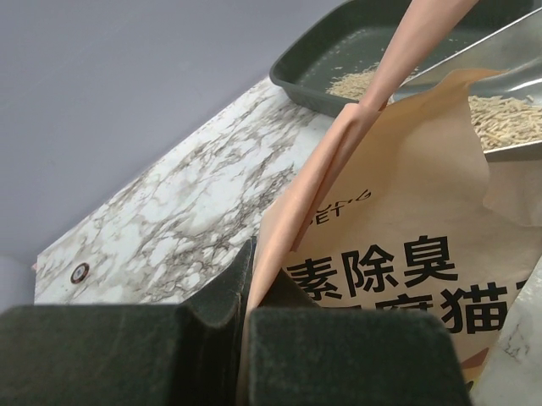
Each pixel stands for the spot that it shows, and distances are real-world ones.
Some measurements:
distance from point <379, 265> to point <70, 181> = 69cm.
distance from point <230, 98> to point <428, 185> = 65cm.
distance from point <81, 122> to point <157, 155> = 16cm.
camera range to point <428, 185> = 14cm.
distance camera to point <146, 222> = 60cm.
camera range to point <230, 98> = 73cm.
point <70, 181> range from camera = 67cm.
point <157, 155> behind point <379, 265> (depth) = 57cm.
